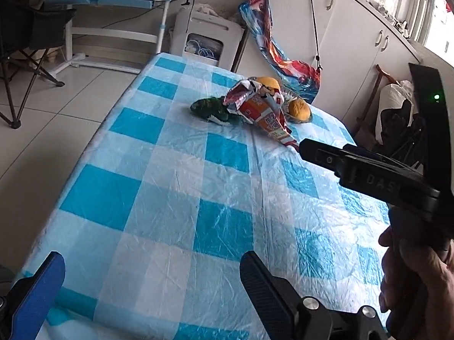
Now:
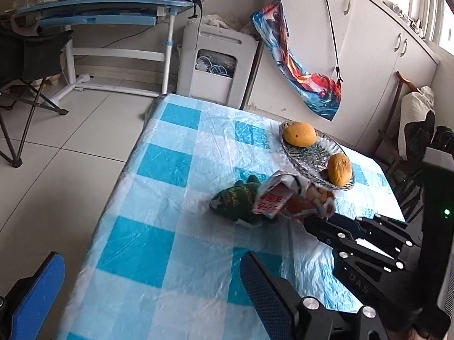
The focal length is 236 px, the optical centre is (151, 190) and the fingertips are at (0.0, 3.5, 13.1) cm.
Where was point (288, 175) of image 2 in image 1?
[246, 80]
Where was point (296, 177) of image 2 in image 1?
[252, 82]
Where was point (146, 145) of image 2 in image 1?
[144, 76]
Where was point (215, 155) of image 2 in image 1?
[195, 87]
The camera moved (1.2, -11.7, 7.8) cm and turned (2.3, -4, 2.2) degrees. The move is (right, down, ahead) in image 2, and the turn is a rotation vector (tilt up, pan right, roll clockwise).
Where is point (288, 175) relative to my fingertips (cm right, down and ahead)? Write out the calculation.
In image 1: (246, 80)
Lens distortion: too large to triangulate
Estimated depth ~ 16.6 cm
Right of the camera ~ 11.1 cm
Down from the camera ~ -1.2 cm
Offset = (right, down, depth) - fingertips = (11.1, -1.2, 16.6) - (0.0, 3.5, 13.1) = (11.1, -4.7, 3.5) cm
Between the fingers? no
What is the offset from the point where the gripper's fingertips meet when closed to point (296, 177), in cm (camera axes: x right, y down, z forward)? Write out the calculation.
In image 1: (252, 82)
Lens distortion: too large to triangulate
Estimated depth ~ 16.4 cm
Right of the camera ~ 11.7 cm
Down from the camera ~ -1.0 cm
Offset = (right, down, depth) - fingertips = (11.7, -1.0, 16.4) - (0.0, 3.5, 13.1) = (11.7, -4.5, 3.3) cm
Between the fingers? no
